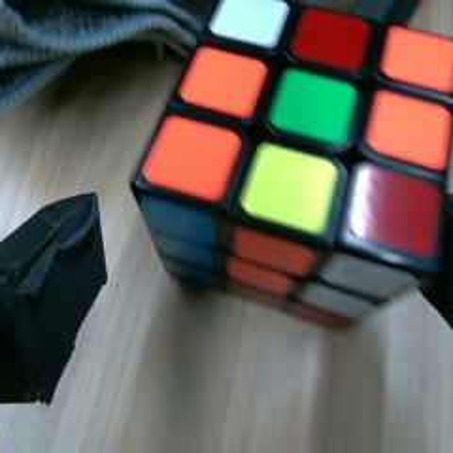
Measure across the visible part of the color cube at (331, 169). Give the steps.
Actual size ≈ 5.2 cm
Opposite edges: (157, 130), (443, 194)
Size in the image = sqrt((443 - 157)^2 + (194 - 130)^2) = 293 px
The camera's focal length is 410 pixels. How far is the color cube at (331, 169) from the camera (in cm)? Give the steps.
Distance = focal length * actual size / size in the image = 410 * 5.2 / 293 = 7.3 cm
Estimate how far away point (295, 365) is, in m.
0.115
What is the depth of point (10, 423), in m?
0.108
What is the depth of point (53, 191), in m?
0.136
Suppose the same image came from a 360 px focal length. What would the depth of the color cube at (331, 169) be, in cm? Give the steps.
Distance = focal length * actual size / size in the image = 360 * 5.2 / 293 = 6.4 cm
